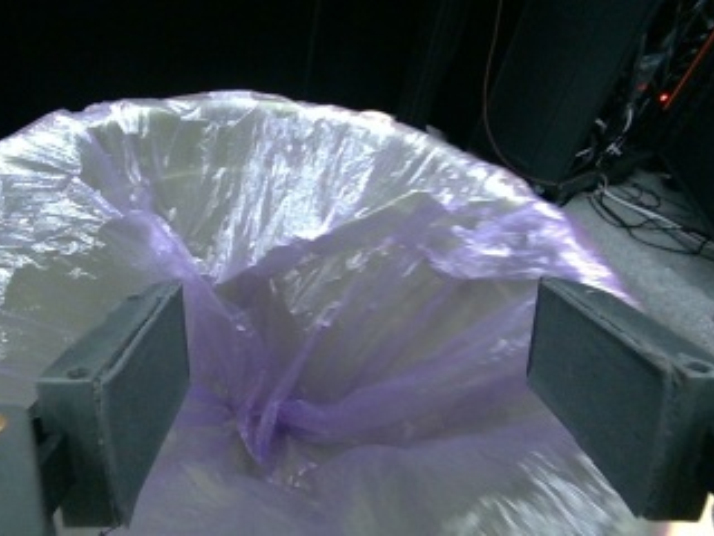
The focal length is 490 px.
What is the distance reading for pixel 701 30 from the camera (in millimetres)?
1638

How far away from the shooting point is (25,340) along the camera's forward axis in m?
0.128

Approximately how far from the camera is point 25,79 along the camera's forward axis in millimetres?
1034

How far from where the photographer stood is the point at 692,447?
0.069 meters

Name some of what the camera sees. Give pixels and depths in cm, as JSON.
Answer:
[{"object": "crumpled purple bag", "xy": [335, 324], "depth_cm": 23.2}]

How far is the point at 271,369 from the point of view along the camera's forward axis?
0.248 metres

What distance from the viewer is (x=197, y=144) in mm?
194

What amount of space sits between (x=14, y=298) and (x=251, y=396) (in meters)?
0.147

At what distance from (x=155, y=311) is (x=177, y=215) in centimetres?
11.9

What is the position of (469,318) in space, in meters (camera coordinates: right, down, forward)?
(0.045, 0.020, 0.199)

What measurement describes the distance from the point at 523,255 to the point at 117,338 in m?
0.140

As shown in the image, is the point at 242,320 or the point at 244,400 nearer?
the point at 242,320

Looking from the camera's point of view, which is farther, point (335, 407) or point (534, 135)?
point (534, 135)

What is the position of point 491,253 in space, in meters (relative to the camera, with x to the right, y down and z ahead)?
(0.049, -0.005, 0.184)

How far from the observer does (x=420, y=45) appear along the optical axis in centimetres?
151.6

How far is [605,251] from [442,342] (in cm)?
159.6

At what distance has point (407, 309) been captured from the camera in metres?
0.218
